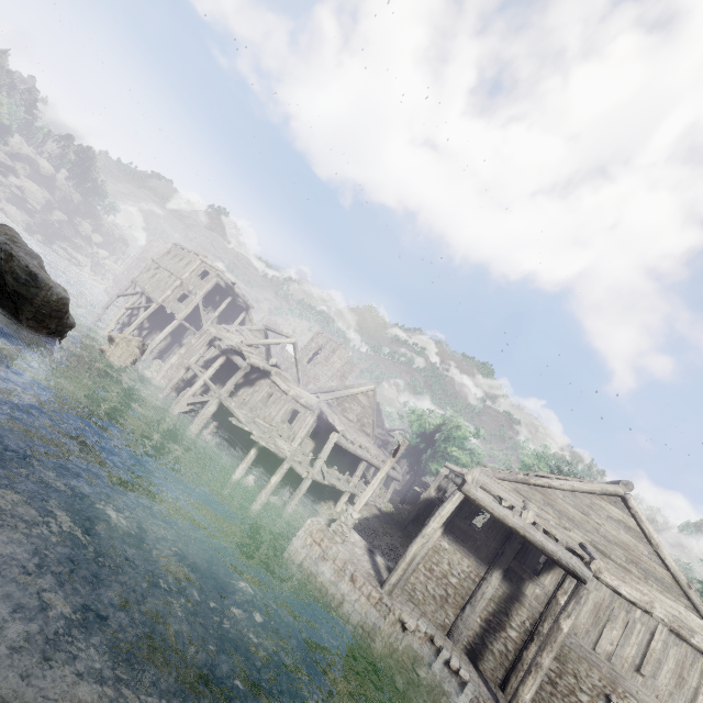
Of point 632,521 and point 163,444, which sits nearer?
point 632,521

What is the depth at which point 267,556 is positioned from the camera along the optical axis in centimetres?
1255

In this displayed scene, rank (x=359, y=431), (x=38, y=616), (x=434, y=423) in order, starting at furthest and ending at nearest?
(x=434, y=423)
(x=359, y=431)
(x=38, y=616)

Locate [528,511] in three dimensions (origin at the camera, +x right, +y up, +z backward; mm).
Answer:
(6242, -5623, -12367)

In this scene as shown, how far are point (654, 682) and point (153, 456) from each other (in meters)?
18.9

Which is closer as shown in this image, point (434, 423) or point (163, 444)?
point (163, 444)

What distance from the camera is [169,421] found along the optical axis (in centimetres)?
1908

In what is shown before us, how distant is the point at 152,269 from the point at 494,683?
132 ft

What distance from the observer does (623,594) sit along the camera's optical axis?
40.4 feet

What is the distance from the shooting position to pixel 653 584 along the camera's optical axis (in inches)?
485

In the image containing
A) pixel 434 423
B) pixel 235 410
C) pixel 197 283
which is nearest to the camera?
pixel 235 410

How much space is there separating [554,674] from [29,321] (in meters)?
23.8

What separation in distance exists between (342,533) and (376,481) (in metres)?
2.38

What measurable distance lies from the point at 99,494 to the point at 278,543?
7.24 meters

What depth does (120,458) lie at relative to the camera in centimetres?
1191

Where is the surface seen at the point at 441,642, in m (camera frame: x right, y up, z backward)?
(3.04, -9.88, -11.95)

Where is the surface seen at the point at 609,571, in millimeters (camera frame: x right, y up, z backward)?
(9349, -7994, -12758)

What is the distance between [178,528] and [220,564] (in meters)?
1.61

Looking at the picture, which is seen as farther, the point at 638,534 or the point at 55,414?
the point at 638,534

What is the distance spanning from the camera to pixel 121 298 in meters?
51.5

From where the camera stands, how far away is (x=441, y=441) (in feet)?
122

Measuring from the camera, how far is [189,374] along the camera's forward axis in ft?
88.4

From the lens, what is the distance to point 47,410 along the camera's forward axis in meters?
11.4
